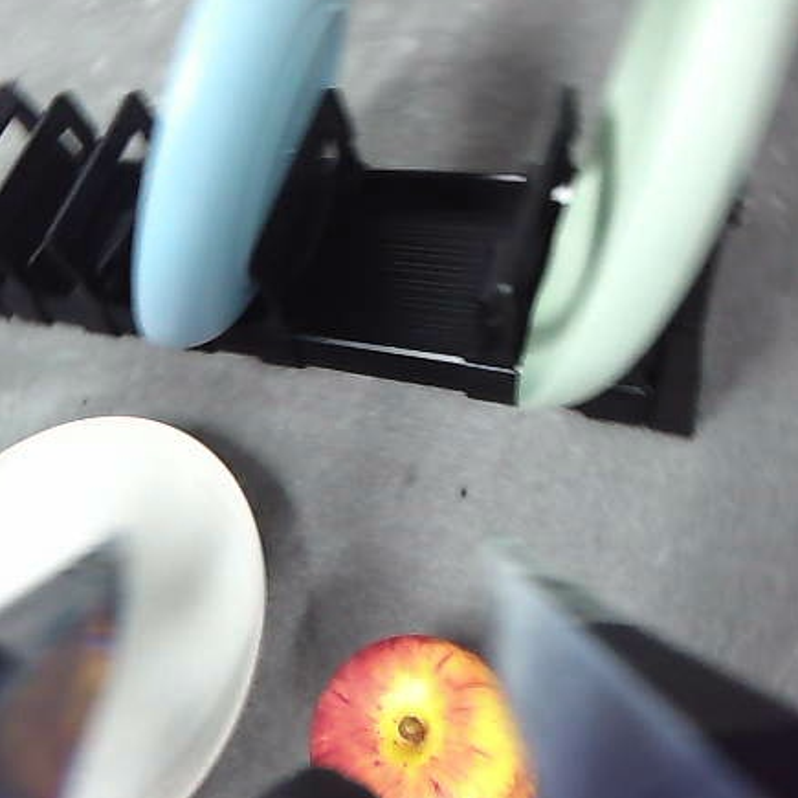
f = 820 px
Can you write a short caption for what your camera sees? A rack holding two upright dishes stands on a grey surface, with a white dish and a fruit in front of it.
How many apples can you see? Just one.
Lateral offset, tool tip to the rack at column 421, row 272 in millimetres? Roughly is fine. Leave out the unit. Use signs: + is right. 58
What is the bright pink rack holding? The rack is black, not pink; it holds a light blue dish and a pale green one.
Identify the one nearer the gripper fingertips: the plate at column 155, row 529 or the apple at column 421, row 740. apple
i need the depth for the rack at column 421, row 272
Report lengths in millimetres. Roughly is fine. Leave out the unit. 409
